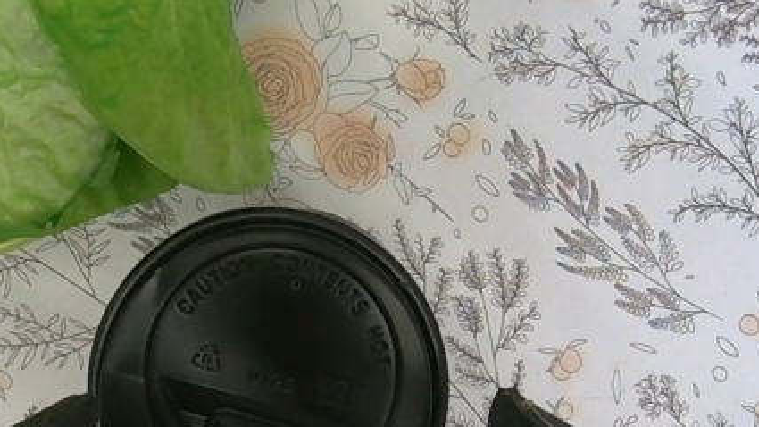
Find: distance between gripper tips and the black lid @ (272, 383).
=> 0.02 m.
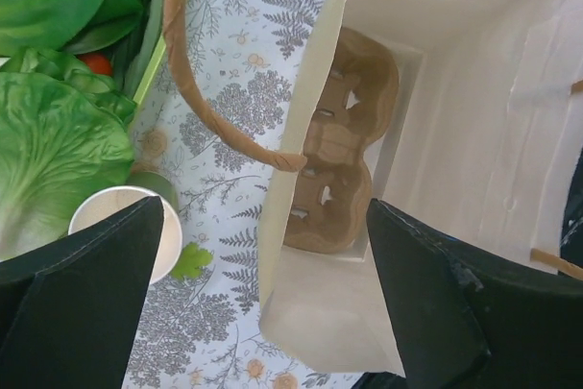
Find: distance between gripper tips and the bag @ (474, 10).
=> 0.21 m.
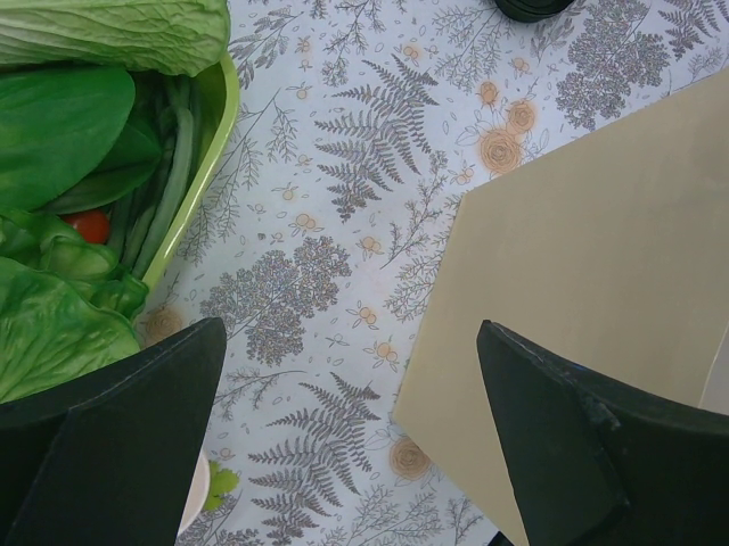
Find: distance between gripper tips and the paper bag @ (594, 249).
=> 0.13 m.
